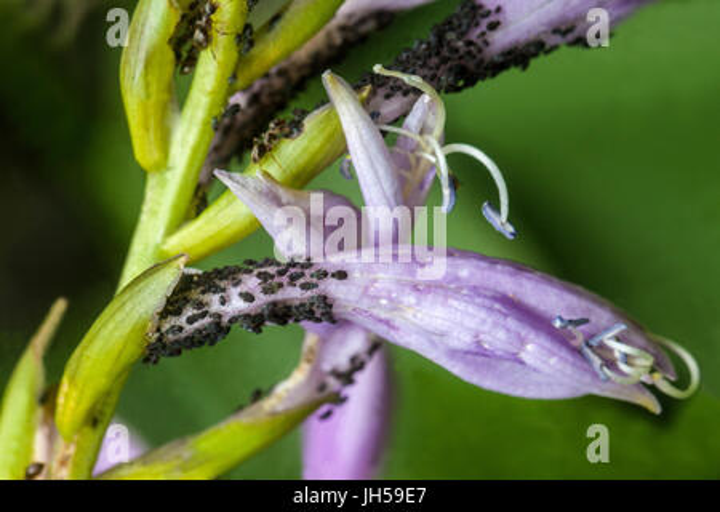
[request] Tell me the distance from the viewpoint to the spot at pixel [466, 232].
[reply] 16.9 cm.
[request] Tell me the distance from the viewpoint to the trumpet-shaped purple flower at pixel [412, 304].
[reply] 12.4 cm.
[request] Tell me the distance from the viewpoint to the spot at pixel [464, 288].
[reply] 12.5 cm.
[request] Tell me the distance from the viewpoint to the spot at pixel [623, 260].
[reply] 17.1 cm.
